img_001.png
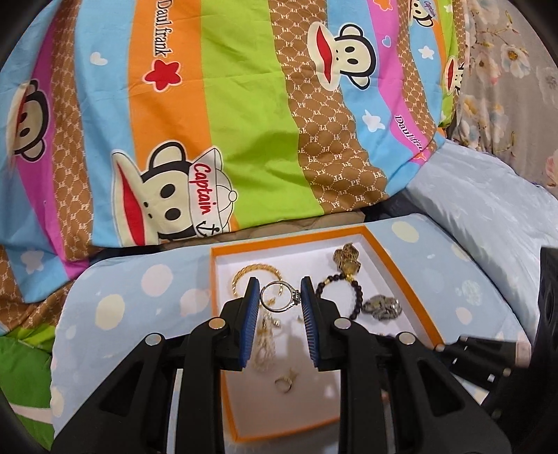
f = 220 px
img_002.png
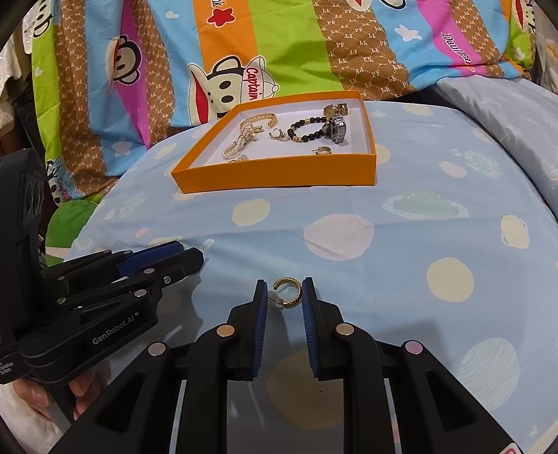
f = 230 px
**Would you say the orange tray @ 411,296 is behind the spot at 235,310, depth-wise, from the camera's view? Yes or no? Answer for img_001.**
Yes

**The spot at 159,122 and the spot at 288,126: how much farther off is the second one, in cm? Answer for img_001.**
Just about 6.8 centimetres.

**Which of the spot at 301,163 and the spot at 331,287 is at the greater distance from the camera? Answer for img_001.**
The spot at 301,163 is the more distant one.

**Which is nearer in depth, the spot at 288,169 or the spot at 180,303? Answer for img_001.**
The spot at 180,303 is closer.

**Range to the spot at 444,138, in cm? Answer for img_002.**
The spot at 444,138 sits about 20.4 centimetres away.

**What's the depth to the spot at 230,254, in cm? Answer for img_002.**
The camera is 16.8 centimetres from the spot at 230,254.

